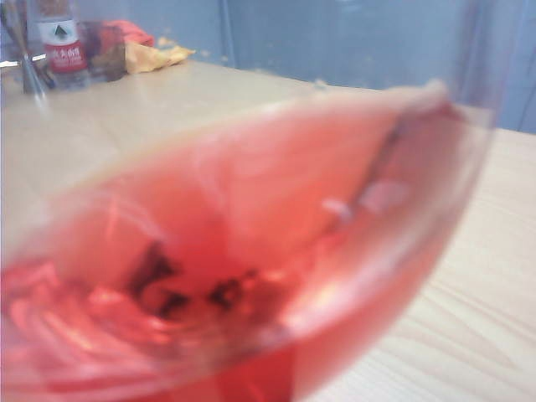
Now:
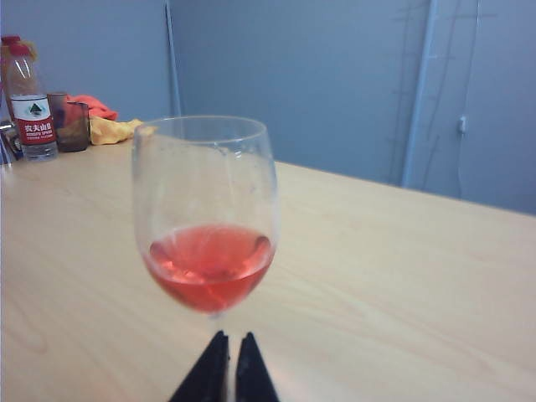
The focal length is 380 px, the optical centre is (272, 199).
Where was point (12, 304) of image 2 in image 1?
out of view
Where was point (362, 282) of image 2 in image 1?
[511, 287]
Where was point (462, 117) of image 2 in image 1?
out of view
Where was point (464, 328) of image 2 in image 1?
out of view
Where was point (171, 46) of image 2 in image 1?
out of view
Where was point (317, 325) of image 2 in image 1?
[447, 368]
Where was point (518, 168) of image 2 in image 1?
out of view
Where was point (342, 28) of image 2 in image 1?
out of view
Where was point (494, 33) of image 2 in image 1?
out of view
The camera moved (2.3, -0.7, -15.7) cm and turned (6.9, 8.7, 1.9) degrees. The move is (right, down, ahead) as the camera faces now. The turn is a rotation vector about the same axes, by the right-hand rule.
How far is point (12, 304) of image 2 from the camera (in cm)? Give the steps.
Match in image 1: out of view, so can't triangulate
Depth by eye ≈ 37.4 cm
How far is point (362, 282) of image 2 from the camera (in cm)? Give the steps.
Match in image 1: (511, 287)
Lens distortion: small
With the camera's turn undone = (511, 287) rotated by (-6.9, -8.7, -1.9) degrees = (446, 321)
Shift in x = 446 - 362 = 84 px
Pixels from centre = 446 - 272 = 174 px
Depth = (focal length * move right - pixels from centre * move ahead) / shift = (380 * 2.3 - 174 * (-15.7)) / 84 = (874 - (-2731.8)) / 84 = 3605.8 / 84 = 42.9 cm
